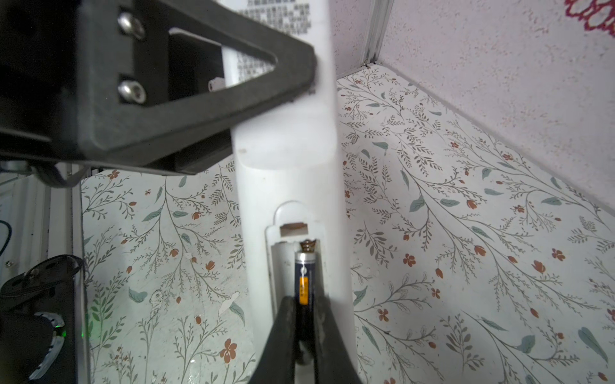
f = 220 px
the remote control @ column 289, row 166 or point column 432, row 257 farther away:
Point column 432, row 257.
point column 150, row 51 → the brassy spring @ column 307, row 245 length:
4 in.
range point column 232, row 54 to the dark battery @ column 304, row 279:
4 in.
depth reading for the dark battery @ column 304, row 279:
3 in.
